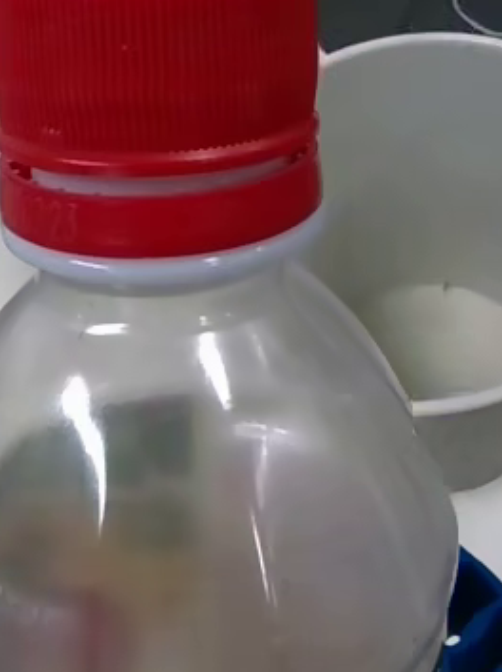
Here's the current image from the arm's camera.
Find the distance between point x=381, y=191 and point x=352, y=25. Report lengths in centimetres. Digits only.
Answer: 144.7
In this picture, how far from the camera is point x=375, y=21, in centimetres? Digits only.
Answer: 175.1
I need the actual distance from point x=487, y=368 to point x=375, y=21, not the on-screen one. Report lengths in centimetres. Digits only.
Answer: 143.6
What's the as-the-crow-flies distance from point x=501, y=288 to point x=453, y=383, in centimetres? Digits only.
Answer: 7.5
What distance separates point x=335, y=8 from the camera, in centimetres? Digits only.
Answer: 181.4
